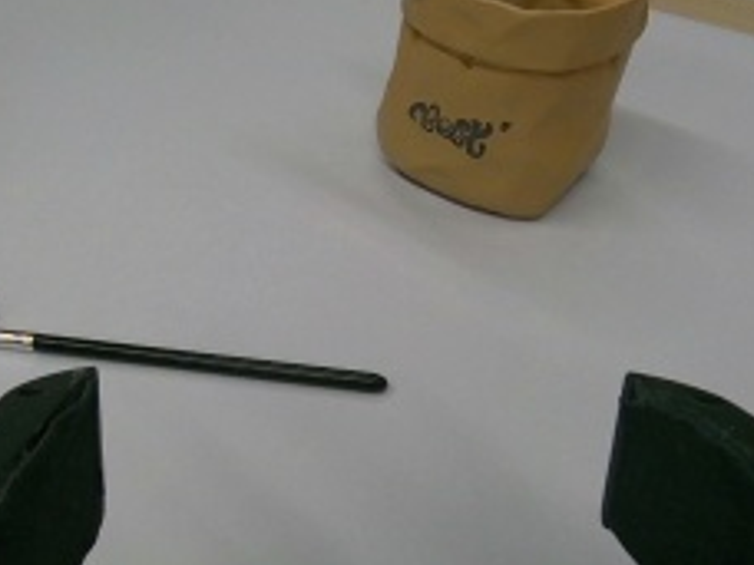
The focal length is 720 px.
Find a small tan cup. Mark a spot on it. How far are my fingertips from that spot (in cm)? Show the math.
Where the fingertips would meet: pixel (339, 412), depth ≈ 11.2 cm
Small tan cup: pixel (510, 47), depth ≈ 21.6 cm
Ahead = object depth - fingertip depth = 21.6 - 11.2 = 10.4 cm
Right of the fingertips ≈ 6.0 cm
Down from the fingertips ≈ -10.2 cm
Straight-line distance = √(ahead² + right² + down²) = √(10.4² + 6.0² + (-10.2)²) = 15.8 cm
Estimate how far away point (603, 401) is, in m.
0.20
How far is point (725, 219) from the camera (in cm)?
25.3
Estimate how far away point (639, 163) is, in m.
0.28
